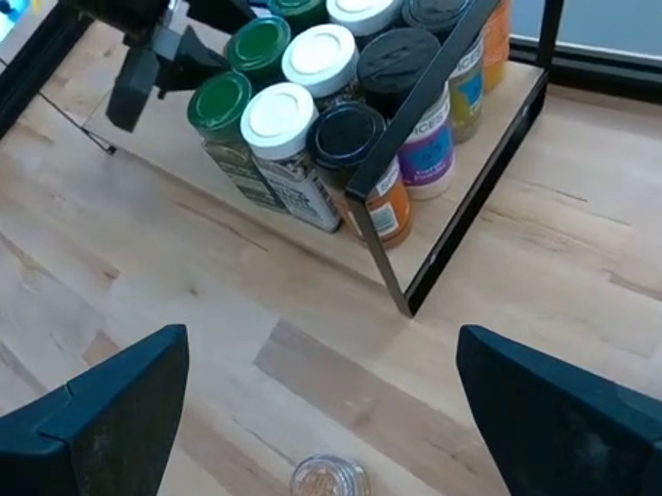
How much more must the gripper move forward for its fingers to be level with the small spice jar near 322,56?

The along-axis distance from the fingertips to the small spice jar near 322,56 works out to 20.1 cm.

What is the distance between the camera and the green-lidded jar near 221,96?

The image puts the green-lidded jar near 221,96 at a depth of 29.1 cm.

What left-right shift would put the TCP in line with the green-lidded jar near 221,96?

The horizontal offset in the image from the tool tip to the green-lidded jar near 221,96 is 4.8 cm to the left.

Teleop check: in the wrist view, should I jog up or down to line up with the small spice jar near 322,56, and how far?

In the gripper frame, the vertical correction needed to align with the small spice jar near 322,56 is 7.3 cm up.

How much do I need to move up or down, in my own frame, to center the gripper on the green-lidded jar near 221,96?

In the gripper's own frame, the green-lidded jar near 221,96's up/down displacement from the approach line is 5.1 cm up.

